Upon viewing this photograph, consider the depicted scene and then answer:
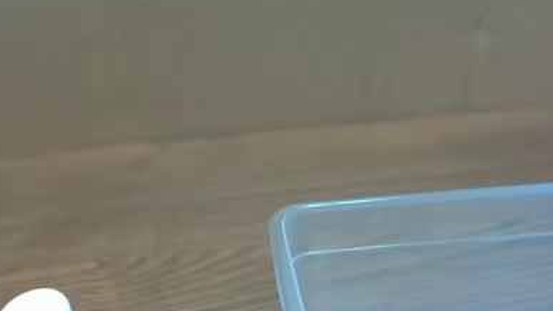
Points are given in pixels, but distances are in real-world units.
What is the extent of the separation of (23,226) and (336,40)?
425 mm

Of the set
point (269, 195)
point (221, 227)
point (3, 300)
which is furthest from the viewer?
point (269, 195)

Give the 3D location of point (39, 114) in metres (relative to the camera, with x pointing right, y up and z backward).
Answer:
(-0.306, 0.054, -0.567)

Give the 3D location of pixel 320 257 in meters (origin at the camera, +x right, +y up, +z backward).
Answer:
(0.026, -0.063, -0.284)

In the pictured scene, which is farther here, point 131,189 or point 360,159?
point 360,159

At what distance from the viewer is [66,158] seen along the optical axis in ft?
1.863

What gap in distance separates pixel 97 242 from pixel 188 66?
10.45 inches

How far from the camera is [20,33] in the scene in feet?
1.726

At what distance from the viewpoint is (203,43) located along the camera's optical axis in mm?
573

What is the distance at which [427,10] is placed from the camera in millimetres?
610

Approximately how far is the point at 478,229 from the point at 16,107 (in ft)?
1.758

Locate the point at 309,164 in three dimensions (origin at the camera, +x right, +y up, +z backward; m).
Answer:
(0.036, -0.011, -0.542)

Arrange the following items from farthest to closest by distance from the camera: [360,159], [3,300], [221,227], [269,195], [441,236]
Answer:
[360,159] → [269,195] → [221,227] → [3,300] → [441,236]

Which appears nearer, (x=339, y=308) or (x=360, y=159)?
(x=339, y=308)

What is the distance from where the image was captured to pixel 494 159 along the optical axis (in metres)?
0.542

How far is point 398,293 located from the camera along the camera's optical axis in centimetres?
30.9

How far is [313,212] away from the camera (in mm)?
271

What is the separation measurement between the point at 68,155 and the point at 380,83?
419mm

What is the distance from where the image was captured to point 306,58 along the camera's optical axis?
1.986 feet

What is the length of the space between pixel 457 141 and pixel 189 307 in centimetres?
40.2

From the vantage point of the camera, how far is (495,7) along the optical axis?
0.625 m

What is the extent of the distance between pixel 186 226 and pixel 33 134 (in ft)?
0.961
